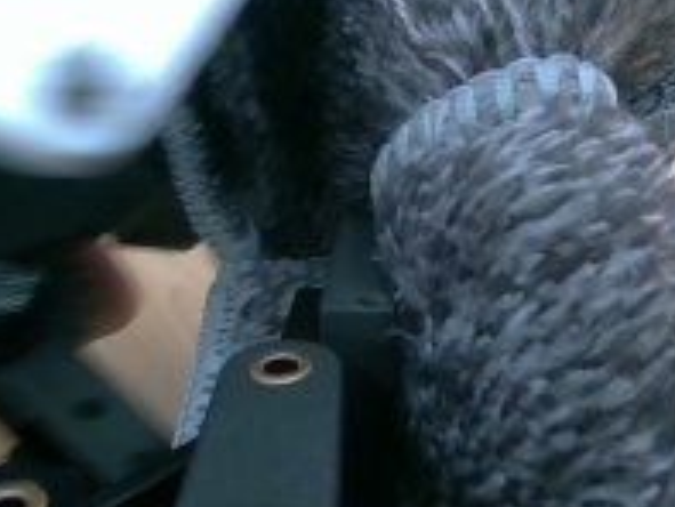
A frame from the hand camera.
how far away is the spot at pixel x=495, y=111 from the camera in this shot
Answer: Around 7.1 centimeters
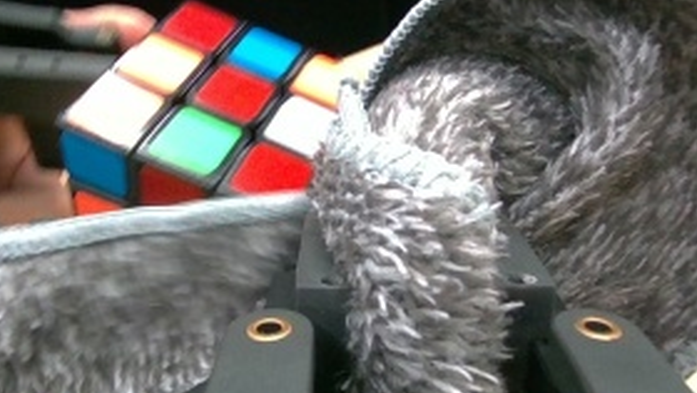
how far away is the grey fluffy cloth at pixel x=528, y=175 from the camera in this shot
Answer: Around 11.5 centimeters
